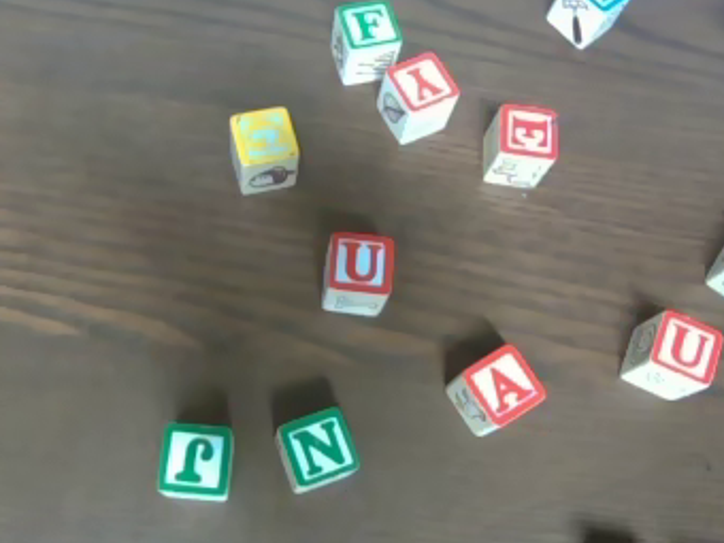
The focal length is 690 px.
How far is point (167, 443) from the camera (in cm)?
30.2
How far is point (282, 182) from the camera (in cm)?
36.9
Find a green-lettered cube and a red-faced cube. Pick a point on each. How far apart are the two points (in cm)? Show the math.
Green-lettered cube: pixel (196, 450), depth ~ 30.2 cm
Red-faced cube: pixel (356, 277), depth ~ 32.8 cm
Difference across the image ~ 10.6 cm
Depth difference = 32.8 - 30.2 = 2.6 cm
Total distance = sqrt(difference across the image**2 + depth difference**2) = sqrt(10.6**2 + 2.6**2) = 10.9 cm
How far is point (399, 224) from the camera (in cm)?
37.2
